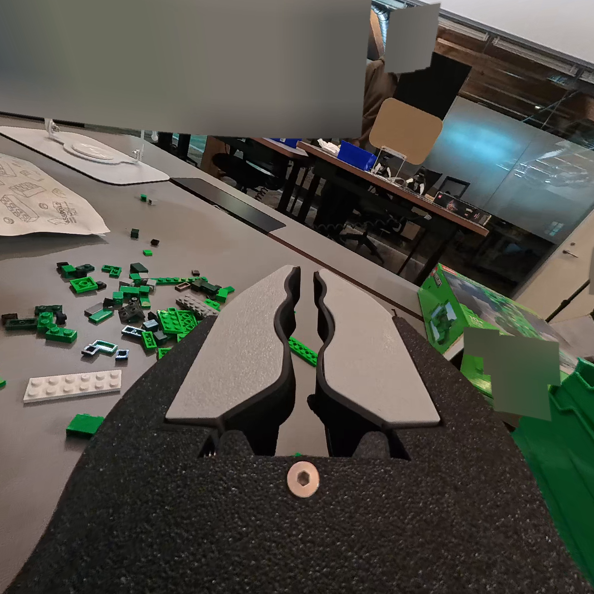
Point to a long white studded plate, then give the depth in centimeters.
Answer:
(72,385), 18.5 centimeters

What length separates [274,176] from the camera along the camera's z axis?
1.961 meters

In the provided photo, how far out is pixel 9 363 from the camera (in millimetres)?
186

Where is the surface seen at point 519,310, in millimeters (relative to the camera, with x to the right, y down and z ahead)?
(401, 23, 478)

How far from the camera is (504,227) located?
10.638 feet

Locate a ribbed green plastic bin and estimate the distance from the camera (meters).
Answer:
(578, 459), 0.184 meters

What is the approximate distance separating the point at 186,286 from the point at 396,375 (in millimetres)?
284

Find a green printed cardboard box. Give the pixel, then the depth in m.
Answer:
(449,307), 0.406 m

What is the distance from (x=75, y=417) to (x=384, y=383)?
188 mm

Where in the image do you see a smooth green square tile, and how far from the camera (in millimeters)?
(85,425), 166 millimeters

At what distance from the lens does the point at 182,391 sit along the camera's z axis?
0.231ft

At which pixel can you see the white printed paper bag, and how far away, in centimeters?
(34, 199), 28.7 centimeters

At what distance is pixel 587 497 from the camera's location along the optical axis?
0.559 feet

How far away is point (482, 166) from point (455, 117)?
644 mm

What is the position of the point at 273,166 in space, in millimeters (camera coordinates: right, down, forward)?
(-178, -996, 2068)

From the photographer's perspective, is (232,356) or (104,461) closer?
(104,461)

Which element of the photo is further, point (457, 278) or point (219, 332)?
point (457, 278)

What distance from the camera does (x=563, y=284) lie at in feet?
10.320

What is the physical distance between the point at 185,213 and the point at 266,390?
1.572 ft

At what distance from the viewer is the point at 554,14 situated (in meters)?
2.416

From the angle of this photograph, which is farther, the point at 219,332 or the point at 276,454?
the point at 276,454

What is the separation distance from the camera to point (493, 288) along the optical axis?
3.578 metres
